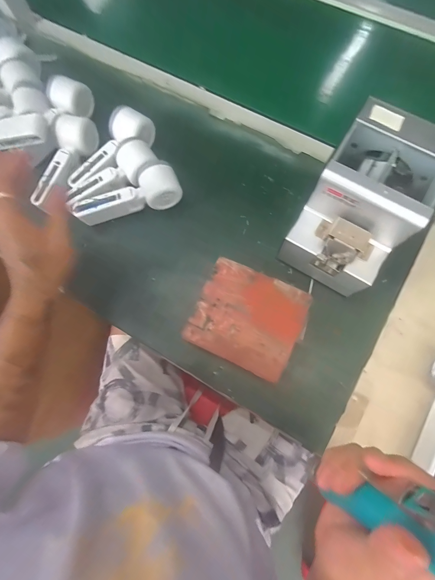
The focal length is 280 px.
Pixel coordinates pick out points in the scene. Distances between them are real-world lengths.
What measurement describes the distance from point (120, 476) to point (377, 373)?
373 mm

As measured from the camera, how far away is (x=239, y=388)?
0.40 meters

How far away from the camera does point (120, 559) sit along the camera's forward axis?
237 millimetres

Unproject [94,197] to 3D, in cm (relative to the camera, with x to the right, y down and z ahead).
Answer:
(-18.9, -14.3, 42.6)

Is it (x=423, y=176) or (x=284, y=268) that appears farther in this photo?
(x=284, y=268)

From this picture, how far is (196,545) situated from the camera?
0.942 feet

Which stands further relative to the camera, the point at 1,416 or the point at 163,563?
the point at 1,416

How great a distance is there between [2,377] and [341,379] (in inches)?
17.11

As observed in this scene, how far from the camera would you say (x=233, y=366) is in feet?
1.33

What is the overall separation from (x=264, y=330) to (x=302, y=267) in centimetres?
11.4

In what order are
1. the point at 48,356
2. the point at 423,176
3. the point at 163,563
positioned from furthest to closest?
the point at 48,356 → the point at 423,176 → the point at 163,563

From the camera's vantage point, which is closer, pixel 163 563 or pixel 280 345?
pixel 163 563

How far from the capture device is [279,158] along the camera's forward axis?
0.47m

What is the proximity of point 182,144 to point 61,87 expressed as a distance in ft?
0.72

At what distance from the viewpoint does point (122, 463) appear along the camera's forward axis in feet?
1.26

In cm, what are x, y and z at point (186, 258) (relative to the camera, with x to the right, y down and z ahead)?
(-5.5, -5.6, 48.8)

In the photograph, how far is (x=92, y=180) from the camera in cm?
43.4

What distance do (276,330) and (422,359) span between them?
21.4cm

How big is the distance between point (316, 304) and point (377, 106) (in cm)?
25.5

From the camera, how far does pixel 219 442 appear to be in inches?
19.62

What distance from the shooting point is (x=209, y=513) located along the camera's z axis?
0.34 m

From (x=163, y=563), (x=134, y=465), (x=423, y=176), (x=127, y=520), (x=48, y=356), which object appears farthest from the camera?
(x=48, y=356)

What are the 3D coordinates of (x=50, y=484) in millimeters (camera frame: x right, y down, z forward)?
(-202, 235, 333)
